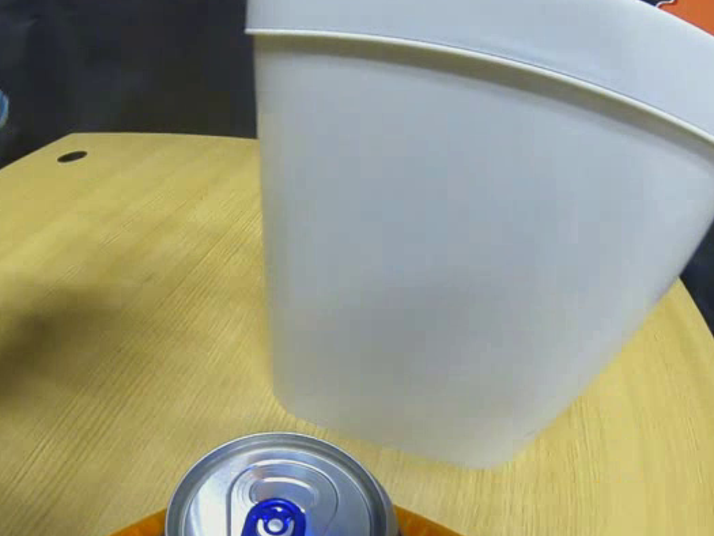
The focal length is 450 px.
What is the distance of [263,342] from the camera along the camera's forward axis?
31.2 cm

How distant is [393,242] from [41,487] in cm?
25.0

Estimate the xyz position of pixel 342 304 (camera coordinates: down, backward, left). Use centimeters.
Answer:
(1.8, -19.7, 0.7)

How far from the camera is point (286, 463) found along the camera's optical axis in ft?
0.38

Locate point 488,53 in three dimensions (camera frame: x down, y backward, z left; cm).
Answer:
(-7.4, -11.3, -4.2)

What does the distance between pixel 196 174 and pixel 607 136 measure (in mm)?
549

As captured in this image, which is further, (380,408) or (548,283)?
(380,408)

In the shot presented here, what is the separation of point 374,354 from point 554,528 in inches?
6.66

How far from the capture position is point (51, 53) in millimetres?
607

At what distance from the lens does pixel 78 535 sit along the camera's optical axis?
15.7 cm

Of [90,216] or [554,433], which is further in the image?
[90,216]

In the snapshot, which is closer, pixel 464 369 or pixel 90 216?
pixel 464 369

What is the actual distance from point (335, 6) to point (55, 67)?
0.86 m

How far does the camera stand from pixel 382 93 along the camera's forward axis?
0.13 m

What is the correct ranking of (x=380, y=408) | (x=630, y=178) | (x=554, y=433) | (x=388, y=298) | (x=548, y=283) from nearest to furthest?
(x=630, y=178)
(x=548, y=283)
(x=388, y=298)
(x=380, y=408)
(x=554, y=433)

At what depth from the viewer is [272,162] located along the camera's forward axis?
6.97 inches

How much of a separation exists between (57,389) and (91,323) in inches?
3.05

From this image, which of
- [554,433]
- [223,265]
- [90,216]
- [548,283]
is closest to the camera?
[548,283]

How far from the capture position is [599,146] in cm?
11.9

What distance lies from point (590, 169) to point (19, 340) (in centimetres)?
39.0

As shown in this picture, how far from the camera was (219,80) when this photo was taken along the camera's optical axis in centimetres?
63.0

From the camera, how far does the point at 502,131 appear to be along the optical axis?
5.06 inches

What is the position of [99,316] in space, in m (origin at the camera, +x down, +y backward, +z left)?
(0.040, -0.310, 0.208)
